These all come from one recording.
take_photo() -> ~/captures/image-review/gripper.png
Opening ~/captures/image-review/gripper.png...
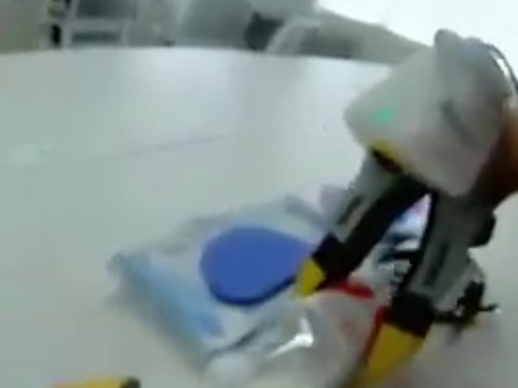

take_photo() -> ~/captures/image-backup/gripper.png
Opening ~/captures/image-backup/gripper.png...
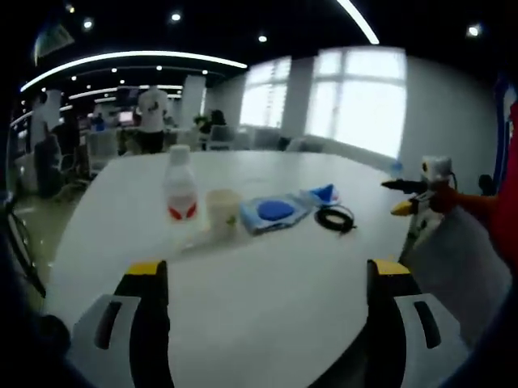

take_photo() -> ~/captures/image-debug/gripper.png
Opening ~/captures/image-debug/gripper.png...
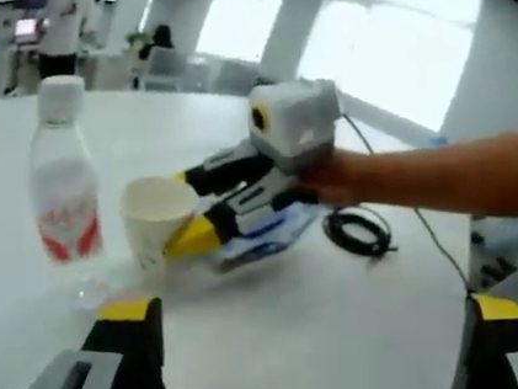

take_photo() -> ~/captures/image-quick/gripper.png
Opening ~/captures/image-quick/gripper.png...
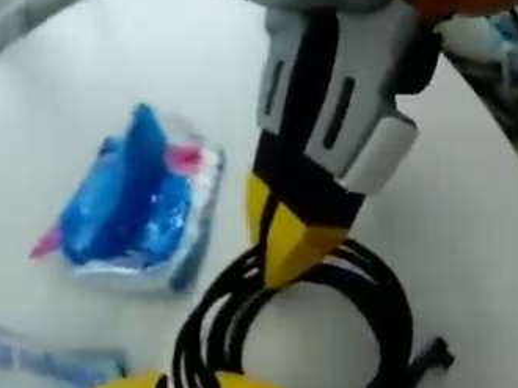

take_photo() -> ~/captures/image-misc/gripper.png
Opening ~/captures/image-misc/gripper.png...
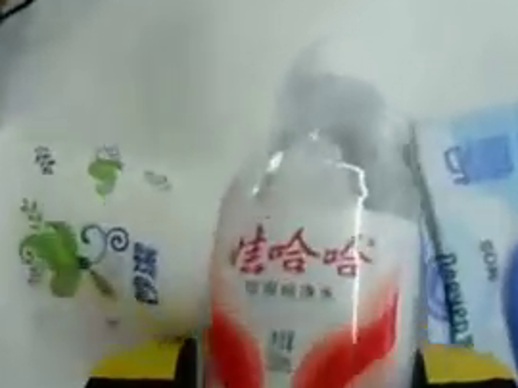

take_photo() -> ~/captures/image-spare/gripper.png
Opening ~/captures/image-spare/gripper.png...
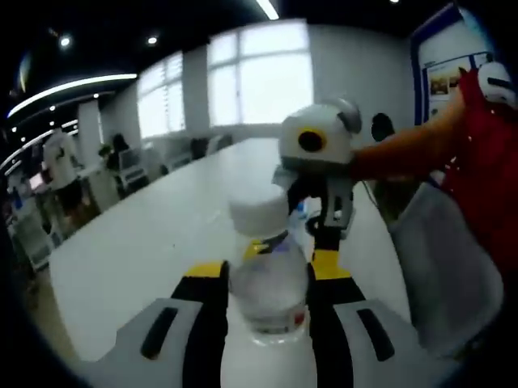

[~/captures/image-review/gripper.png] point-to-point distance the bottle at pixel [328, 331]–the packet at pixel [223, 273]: 11.8 cm.
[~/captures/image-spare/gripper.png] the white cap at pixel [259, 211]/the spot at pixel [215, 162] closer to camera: The white cap at pixel [259, 211].
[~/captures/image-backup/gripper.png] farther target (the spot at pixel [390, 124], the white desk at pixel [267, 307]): The spot at pixel [390, 124].
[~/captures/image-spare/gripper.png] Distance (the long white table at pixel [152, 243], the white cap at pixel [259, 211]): 51.0 cm.
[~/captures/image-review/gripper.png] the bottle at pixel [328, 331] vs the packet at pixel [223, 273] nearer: The bottle.
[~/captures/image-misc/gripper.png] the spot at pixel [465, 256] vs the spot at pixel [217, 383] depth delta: 3.8 cm.
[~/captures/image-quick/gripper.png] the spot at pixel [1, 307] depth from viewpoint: 16.3 cm.
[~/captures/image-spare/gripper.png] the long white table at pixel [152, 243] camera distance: 42.5 cm.
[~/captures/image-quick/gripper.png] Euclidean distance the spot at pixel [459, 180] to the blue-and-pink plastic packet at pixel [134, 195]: 23.6 cm.
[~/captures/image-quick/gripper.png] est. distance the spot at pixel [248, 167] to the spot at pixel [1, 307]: 20.2 cm.
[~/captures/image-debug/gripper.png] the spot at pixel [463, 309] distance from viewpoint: 26.2 cm.
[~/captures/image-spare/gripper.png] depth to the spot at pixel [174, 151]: 227.2 cm.
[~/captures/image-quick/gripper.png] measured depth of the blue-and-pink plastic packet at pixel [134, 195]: 19.6 cm.
